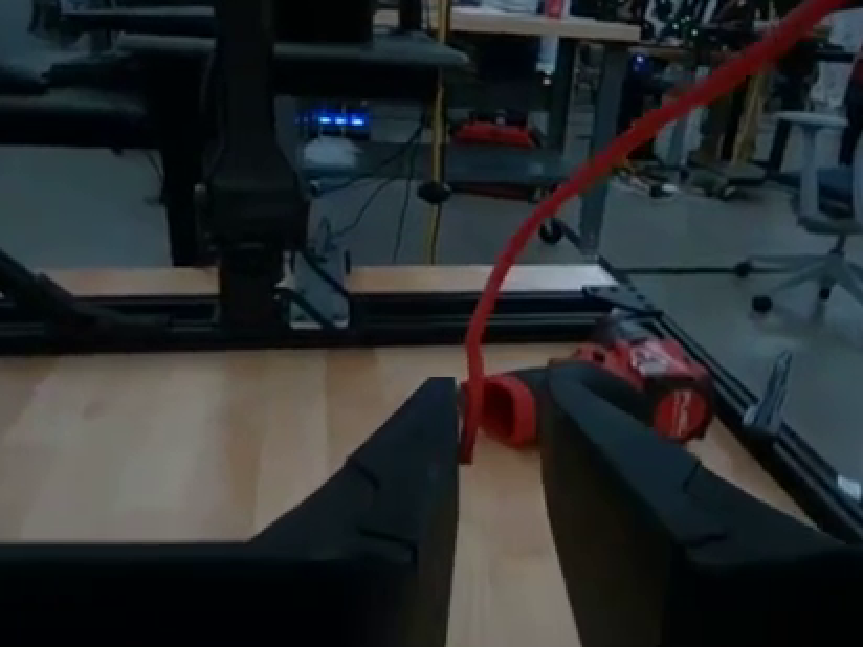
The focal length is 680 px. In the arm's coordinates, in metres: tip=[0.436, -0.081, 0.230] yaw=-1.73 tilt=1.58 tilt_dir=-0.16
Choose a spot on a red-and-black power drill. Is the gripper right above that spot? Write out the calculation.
Red-and-black power drill: pixel (648, 384)
Spot straight below the gripper: below the image
Error right in the image ≈ 0.147 m
Error up in the image ≈ 0.317 m
Image right, in the arm's axes = (cos(yaw), sin(yaw)) = (cos(-1.73), sin(-1.73)) = (-0.159, -0.987)
Image up, in the arm's axes = (-sin(yaw), cos(yaw)) = (0.987, -0.159)
Move = error right × image right + error up × image up = 0.147 × (-0.159, -0.987) + 0.317 × (0.987, -0.159) = (0.290, -0.195) m
Goal = tip + move = (0.436, -0.081) + (0.290, -0.195) = (0.726, -0.276) m
Distance to move = √(0.290² + (-0.195)²) = 0.349 m
Lined up (within 0.02 m)? 0.349 ≥ 0.02, so no
